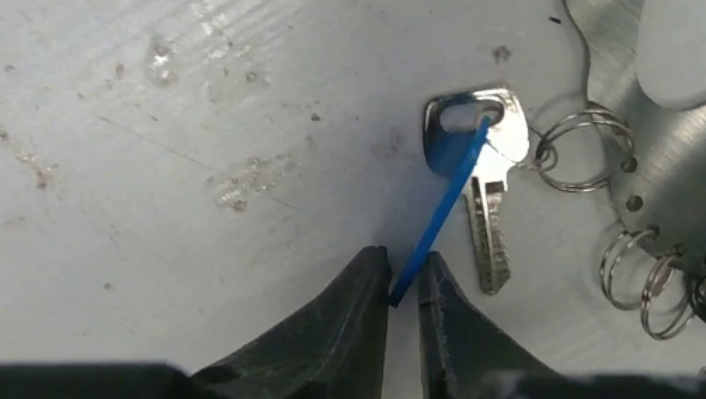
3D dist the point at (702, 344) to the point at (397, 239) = 9 cm
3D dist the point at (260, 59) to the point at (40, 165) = 6 cm
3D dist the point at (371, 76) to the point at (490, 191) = 4 cm
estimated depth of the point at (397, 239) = 15 cm
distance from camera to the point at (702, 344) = 16 cm
